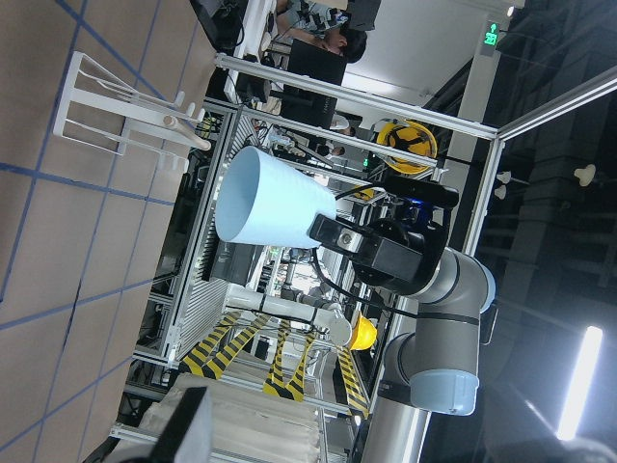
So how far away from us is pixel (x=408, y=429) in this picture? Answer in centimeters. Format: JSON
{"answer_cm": 57.5}
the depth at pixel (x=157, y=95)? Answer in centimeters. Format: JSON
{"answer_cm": 102.0}
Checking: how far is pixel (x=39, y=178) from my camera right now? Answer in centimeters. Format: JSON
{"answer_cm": 67.7}
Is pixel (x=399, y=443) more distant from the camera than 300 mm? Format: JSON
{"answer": true}
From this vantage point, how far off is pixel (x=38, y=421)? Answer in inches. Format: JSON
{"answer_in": 34.6}
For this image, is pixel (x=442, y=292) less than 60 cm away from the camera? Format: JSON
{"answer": true}
